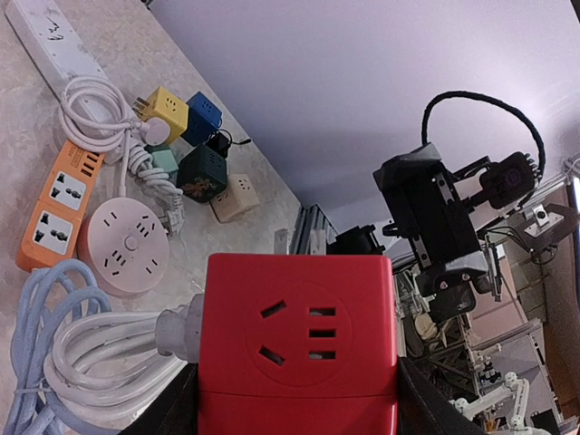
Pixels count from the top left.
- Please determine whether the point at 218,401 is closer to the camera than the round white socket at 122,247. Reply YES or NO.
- YES.
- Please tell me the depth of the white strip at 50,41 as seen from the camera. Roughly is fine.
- 28 centimetres.
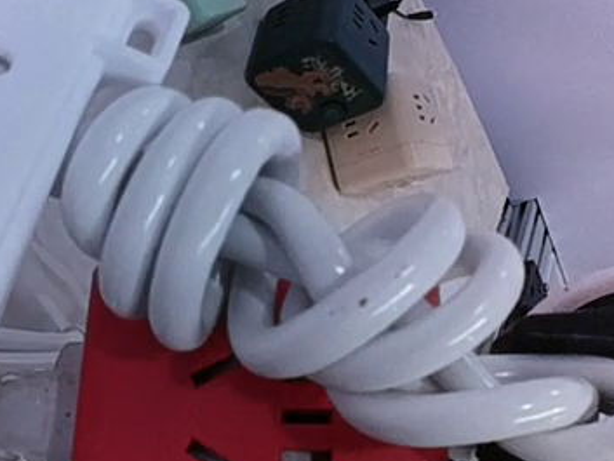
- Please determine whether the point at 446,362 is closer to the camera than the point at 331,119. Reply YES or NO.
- YES.
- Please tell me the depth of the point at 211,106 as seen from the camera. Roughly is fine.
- 7 centimetres.
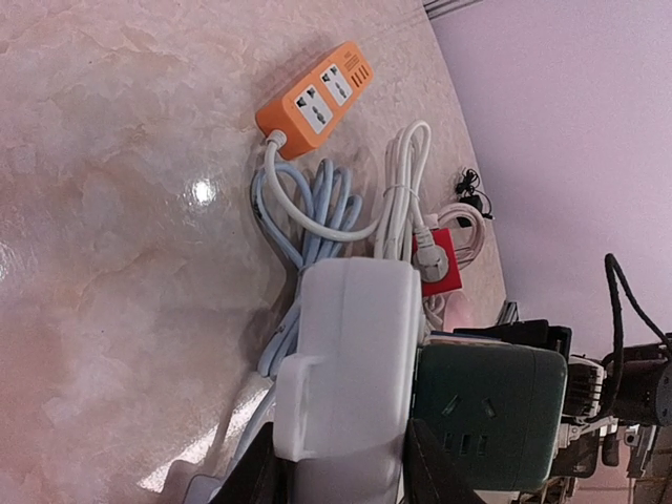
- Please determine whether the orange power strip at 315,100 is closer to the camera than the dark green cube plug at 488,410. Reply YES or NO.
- NO.
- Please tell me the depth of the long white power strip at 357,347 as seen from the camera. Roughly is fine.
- 9 centimetres.
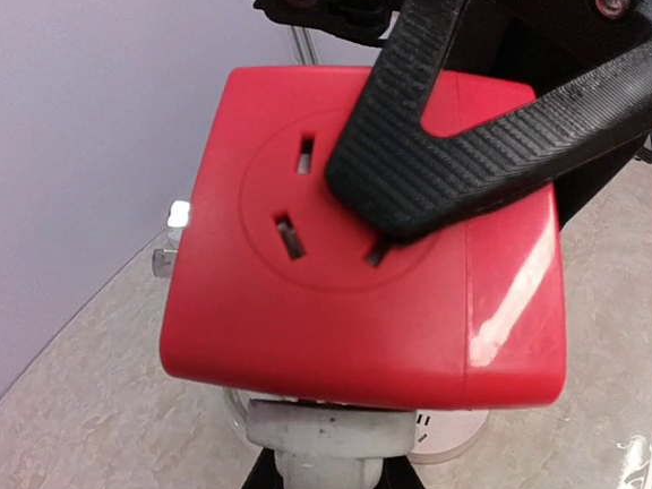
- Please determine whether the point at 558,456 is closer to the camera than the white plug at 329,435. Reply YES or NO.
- NO.
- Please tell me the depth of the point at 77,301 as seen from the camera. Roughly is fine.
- 53 centimetres.
